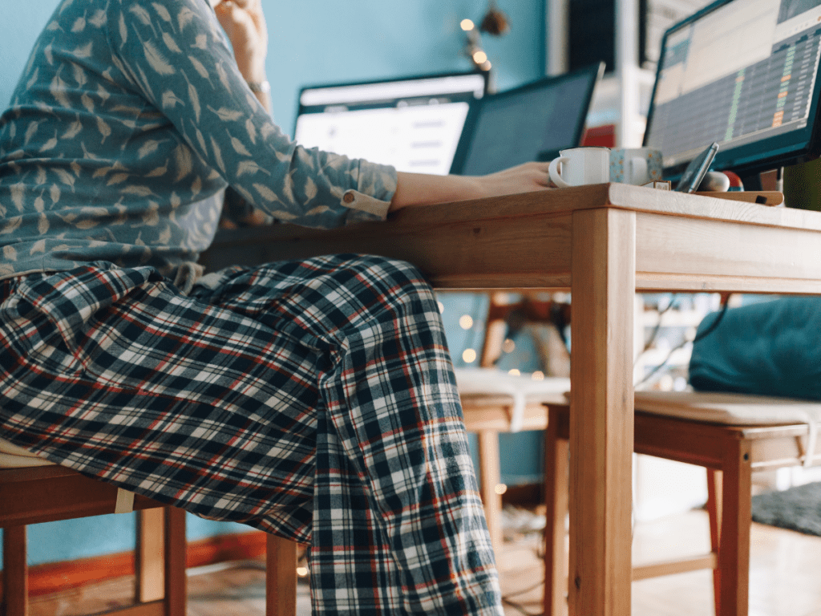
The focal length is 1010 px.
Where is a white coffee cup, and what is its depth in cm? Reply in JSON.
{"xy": [580, 167], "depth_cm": 167.4}
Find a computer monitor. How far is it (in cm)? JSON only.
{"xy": [390, 118], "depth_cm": 256.9}
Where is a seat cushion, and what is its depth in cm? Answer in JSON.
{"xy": [509, 388], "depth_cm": 242.5}
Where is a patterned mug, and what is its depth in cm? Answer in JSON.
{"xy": [636, 165], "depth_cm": 174.7}
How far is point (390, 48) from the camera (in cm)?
310.6
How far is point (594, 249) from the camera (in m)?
1.489
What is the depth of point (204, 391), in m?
1.597
